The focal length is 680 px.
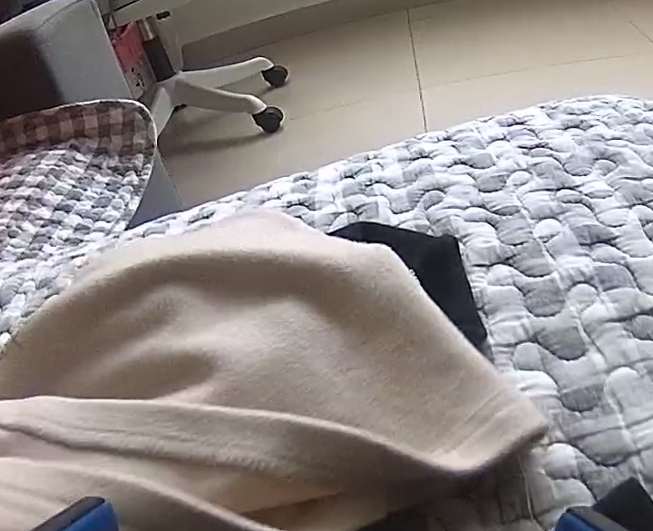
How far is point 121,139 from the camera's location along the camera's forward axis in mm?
756

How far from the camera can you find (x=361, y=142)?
4.621ft

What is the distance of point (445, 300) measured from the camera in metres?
0.27

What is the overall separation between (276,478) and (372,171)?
0.27m

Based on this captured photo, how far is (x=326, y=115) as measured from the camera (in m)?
1.59

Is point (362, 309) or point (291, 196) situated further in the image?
point (291, 196)

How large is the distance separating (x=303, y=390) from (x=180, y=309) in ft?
0.18

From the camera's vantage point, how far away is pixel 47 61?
0.74 m

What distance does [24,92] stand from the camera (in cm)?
75.5

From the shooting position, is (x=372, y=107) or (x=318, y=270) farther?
(x=372, y=107)

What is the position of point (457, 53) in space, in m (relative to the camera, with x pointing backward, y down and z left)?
(-1.698, -0.564, -0.340)

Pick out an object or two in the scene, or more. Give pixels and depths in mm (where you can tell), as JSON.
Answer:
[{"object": "beige garment", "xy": [242, 378], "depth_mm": 199}, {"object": "black garment", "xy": [423, 260]}]

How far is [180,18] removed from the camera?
88.31 inches

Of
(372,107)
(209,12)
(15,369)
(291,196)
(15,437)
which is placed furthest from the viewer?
(209,12)

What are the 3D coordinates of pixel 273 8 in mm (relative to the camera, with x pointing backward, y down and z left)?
(-2218, -892, 183)

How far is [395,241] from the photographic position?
0.975ft

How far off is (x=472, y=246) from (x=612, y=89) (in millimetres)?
1206

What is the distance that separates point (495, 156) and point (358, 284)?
17.6 cm
